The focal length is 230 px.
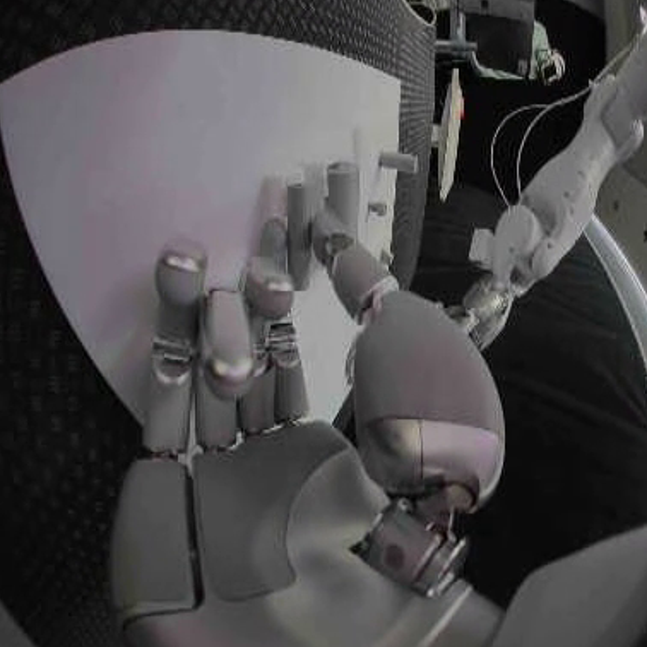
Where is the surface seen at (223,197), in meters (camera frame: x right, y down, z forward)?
(-0.049, -0.048, 0.098)

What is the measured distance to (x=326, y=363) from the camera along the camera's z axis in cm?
26.5

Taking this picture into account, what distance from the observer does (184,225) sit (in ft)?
0.280

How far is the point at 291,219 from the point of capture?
12.1 centimetres

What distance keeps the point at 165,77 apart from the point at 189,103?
1.4 cm

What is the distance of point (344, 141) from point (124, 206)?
6.51 inches

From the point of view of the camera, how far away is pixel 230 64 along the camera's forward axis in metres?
0.072

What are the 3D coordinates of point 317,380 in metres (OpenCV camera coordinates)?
(-0.006, 0.052, 0.260)

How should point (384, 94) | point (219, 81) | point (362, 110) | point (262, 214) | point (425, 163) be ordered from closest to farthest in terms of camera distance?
point (219, 81) → point (262, 214) → point (362, 110) → point (384, 94) → point (425, 163)

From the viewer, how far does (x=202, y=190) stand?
0.287ft

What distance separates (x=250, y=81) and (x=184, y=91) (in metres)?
0.037

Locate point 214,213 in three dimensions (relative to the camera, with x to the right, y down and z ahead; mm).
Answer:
(-52, -42, 97)

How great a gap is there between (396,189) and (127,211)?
1.185 ft

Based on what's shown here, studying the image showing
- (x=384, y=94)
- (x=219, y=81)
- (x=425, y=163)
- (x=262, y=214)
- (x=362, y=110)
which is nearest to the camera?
(x=219, y=81)

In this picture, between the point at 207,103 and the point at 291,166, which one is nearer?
the point at 207,103

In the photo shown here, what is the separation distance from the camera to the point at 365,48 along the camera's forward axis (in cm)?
15.8

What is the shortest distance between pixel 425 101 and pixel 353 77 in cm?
37.6

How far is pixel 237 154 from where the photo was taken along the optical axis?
0.095 m

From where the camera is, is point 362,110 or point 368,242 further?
point 368,242

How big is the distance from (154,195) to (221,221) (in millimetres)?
36

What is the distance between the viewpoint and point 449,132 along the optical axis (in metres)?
0.992

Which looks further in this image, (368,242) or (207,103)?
(368,242)

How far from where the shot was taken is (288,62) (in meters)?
0.096
